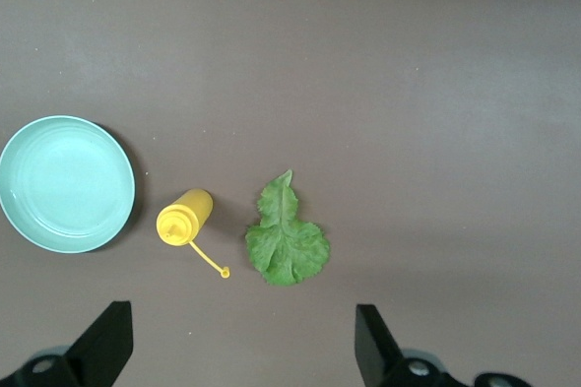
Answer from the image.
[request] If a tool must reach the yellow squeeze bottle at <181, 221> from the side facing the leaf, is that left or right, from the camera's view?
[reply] right
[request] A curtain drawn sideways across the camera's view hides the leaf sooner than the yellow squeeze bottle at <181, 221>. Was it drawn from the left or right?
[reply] right
